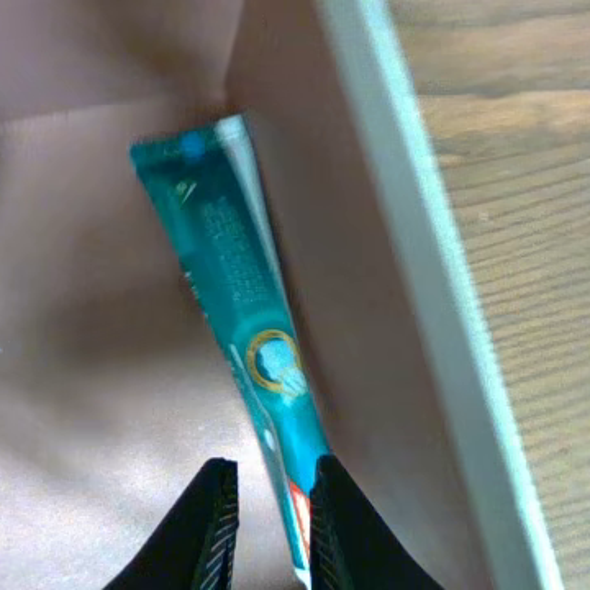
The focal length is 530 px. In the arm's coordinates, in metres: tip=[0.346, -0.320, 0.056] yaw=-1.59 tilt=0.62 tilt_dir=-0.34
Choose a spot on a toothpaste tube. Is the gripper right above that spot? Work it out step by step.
Toothpaste tube: at (197, 166)
Where the gripper would land: (211, 439)
Offset right in the picture ≈ -0.006 m
Offset up in the picture ≈ 0.077 m
Picture right, in the arm's axes = (cos(yaw), sin(yaw)) = (cos(-1.59), sin(-1.59)) = (-0.019, -1.000)
Picture up, in the arm's axes = (-sin(yaw), cos(yaw)) = (1.000, -0.019)
Move = offset right × picture right + offset up × picture up = -0.006 × (-0.019, -1.000) + 0.077 × (1.000, -0.019) = (0.077, 0.005) m
Target = tip + move = (0.346, -0.320) + (0.077, 0.005) = (0.423, -0.315) m
Length of the move = √(0.077² + 0.005²) = 0.077 m
Lined up (within 0.02 m)? 0.077 ≥ 0.02, so no
